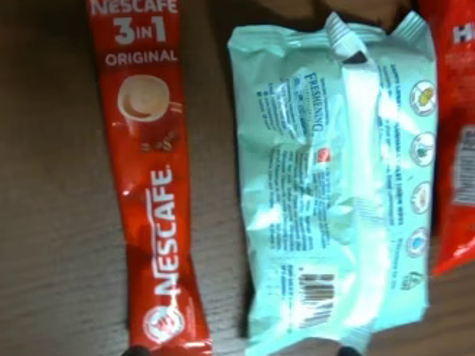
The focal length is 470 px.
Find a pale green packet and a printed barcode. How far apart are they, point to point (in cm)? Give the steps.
Pale green packet: pixel (335, 83), depth ≈ 16.6 cm
Printed barcode: pixel (315, 283), depth ≈ 18.2 cm
Difference in the image plane ≈ 7.3 cm
Depth difference = 18.2 − 16.6 = 1.6 cm
Distance = √(difference in the image plane² + depth difference²) = √(7.3² + 1.6²) = 7.5 cm
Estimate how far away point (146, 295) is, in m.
0.176
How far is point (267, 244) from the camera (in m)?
0.181
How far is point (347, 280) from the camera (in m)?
0.184
